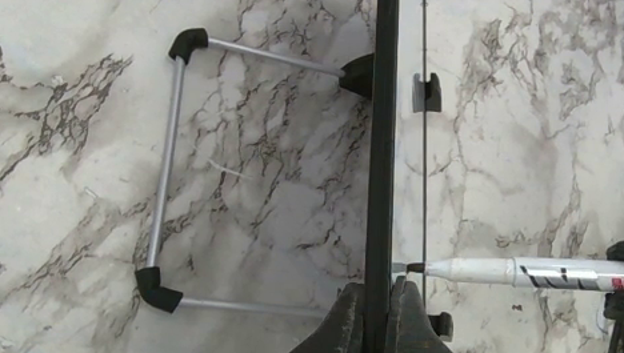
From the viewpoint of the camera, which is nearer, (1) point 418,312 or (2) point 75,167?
(1) point 418,312

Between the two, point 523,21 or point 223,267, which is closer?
point 223,267

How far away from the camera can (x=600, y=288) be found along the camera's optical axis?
0.556 ft

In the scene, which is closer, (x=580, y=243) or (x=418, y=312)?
(x=418, y=312)

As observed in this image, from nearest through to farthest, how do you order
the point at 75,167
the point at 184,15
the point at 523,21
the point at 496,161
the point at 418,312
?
the point at 418,312, the point at 75,167, the point at 184,15, the point at 496,161, the point at 523,21

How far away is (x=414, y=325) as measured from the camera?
0.360 ft

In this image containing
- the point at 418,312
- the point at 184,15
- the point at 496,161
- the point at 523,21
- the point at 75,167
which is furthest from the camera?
the point at 523,21

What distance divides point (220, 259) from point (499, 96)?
0.27m

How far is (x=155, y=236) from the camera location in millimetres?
298

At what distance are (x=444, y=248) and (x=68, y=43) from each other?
0.798 ft

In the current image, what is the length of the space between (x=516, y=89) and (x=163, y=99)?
0.928ft

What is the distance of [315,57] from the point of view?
15.08 inches

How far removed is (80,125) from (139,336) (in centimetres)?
10.7

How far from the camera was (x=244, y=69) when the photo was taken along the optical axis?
35.7 cm

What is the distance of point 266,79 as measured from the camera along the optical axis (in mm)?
361

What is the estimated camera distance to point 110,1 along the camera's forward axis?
0.34 metres

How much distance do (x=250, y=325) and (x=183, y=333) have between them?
0.03m

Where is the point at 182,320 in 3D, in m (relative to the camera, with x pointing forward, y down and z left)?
(0.291, 0.071, 0.062)

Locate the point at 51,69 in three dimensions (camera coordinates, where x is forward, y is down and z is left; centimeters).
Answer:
(31.0, -5.1, 12.5)

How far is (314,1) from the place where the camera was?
15.73 inches

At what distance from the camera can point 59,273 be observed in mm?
277

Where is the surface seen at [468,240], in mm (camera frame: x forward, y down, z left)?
(384, 44, -108)

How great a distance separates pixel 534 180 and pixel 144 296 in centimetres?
29.8
